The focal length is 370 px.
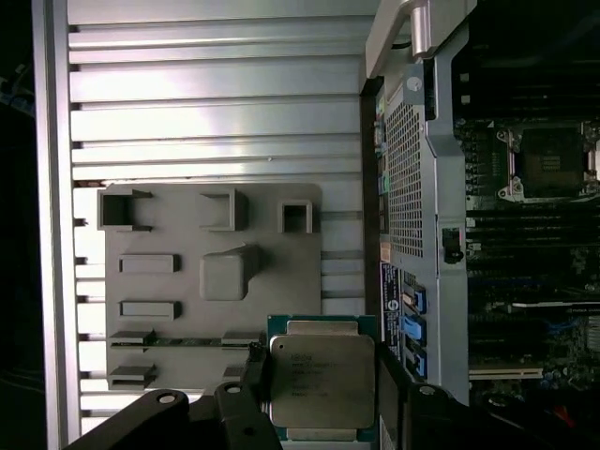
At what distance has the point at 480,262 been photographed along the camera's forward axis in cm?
35.4

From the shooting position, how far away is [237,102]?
1.231 ft

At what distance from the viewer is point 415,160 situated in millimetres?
240

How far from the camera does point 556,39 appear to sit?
0.30 metres

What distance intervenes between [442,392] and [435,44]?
18.5 cm

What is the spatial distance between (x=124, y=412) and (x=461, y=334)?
17.7cm

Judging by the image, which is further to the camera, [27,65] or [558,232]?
[27,65]

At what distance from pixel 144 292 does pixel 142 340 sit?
0.05 metres

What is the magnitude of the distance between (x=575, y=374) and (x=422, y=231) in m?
0.27

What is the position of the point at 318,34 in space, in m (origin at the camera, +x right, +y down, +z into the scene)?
(0.020, -0.199, 0.372)

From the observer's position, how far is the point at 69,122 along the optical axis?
1.250 ft

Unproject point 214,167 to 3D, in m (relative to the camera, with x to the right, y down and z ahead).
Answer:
(-0.085, -0.066, 0.377)

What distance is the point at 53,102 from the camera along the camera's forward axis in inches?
15.01

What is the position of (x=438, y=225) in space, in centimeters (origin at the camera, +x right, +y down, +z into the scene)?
(7.8, -0.4, 20.6)

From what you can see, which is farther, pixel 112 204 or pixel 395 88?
pixel 112 204

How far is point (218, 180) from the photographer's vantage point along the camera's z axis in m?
0.38

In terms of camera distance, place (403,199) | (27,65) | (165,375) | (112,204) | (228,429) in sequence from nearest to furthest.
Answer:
1. (228,429)
2. (403,199)
3. (112,204)
4. (165,375)
5. (27,65)

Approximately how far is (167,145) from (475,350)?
36.6cm

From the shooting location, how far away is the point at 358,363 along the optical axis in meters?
0.15

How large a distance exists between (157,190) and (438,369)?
299 mm

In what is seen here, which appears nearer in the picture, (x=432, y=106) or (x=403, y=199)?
(x=432, y=106)

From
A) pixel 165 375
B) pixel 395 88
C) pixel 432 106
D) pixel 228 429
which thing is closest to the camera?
pixel 228 429

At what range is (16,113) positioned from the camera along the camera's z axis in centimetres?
119.3
